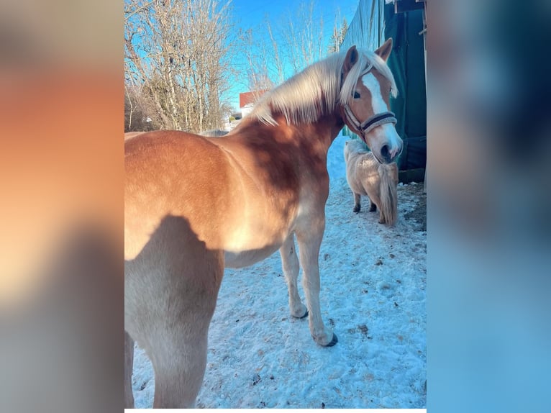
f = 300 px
[INFO] distance from camera to the chestnut horse at pixel (239, 209): 5 ft
[INFO] the chestnut horse at pixel (239, 209) long side: 7 ft
